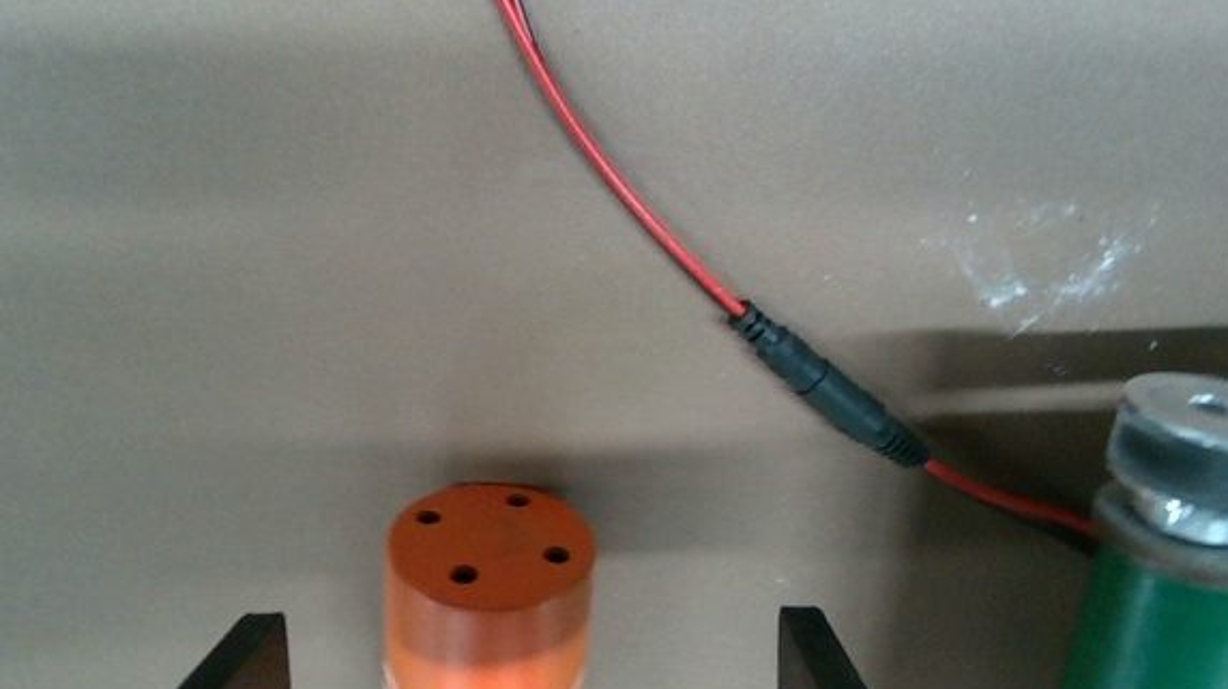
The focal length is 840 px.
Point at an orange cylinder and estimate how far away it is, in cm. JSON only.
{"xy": [490, 561], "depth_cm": 17.2}
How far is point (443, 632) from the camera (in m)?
0.16
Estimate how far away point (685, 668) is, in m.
0.22
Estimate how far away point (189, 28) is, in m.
0.16
